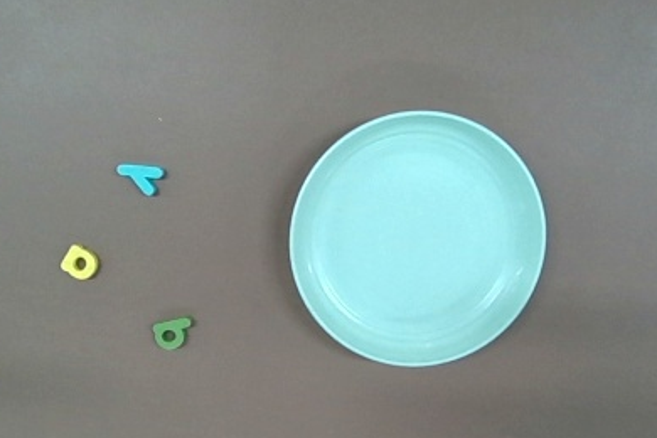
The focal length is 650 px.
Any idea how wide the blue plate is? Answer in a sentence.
It's about 19.7 cm across.
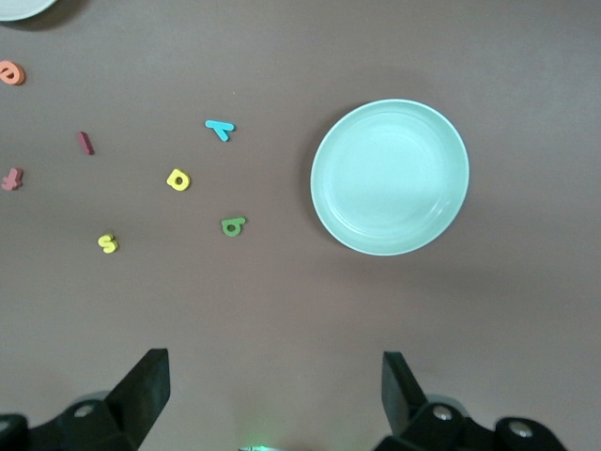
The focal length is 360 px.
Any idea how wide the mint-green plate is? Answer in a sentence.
It's about 19.7 cm across.
